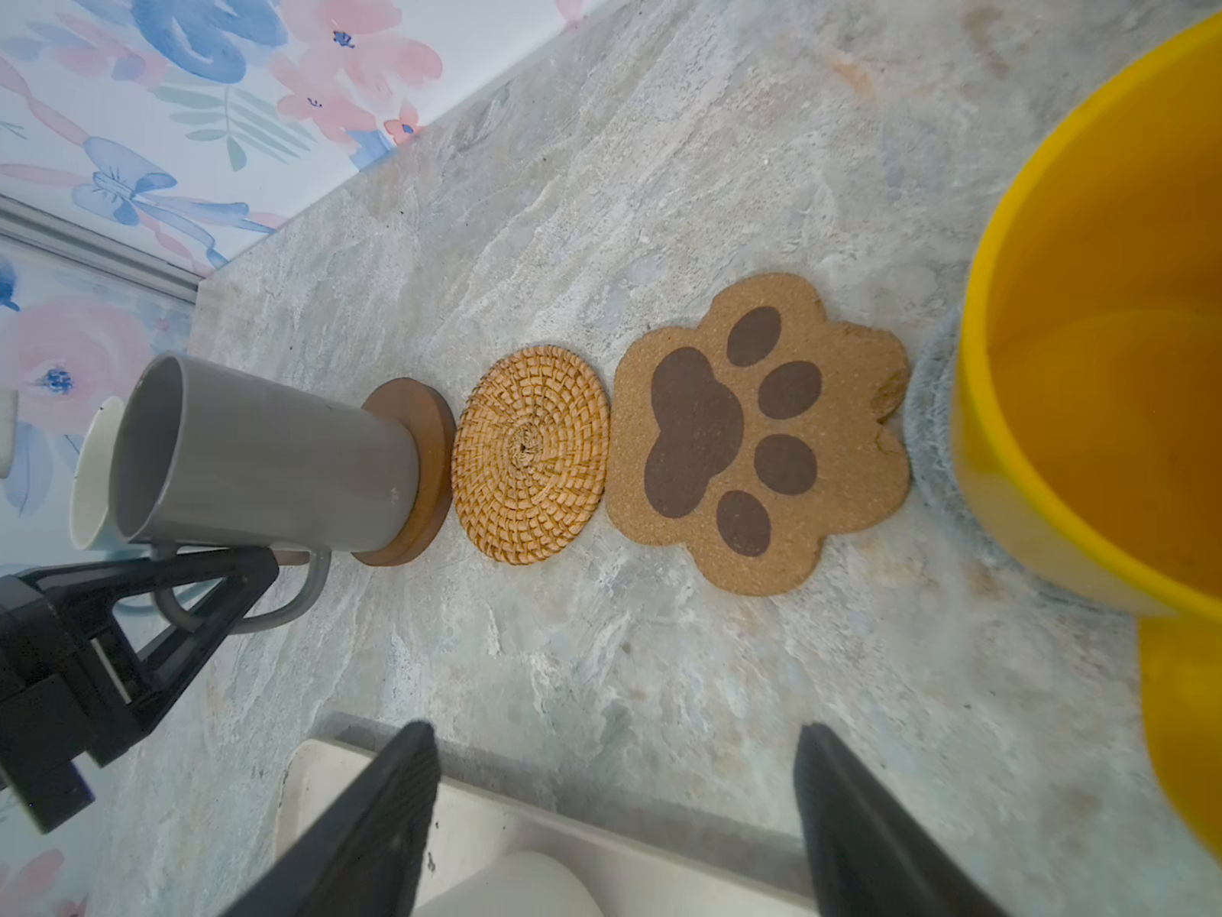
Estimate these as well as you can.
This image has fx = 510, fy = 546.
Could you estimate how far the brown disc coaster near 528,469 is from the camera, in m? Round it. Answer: 0.26
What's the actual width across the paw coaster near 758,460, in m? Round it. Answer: 0.11
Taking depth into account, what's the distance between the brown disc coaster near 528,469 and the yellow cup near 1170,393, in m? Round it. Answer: 0.23
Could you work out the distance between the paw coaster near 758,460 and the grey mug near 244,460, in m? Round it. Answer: 0.22
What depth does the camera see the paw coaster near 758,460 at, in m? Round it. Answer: 0.20
